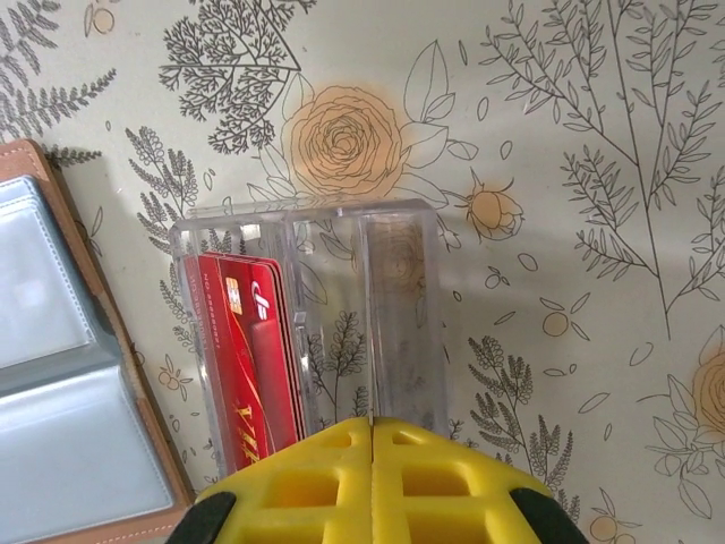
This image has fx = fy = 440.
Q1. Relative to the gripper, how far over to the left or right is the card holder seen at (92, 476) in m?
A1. About 0.107 m left, I think.

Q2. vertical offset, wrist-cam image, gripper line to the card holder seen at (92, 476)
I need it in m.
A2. Estimate: 0.073 m down.

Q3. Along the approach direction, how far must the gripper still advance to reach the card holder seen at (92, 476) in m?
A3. The card holder seen at (92, 476): 0.052 m.

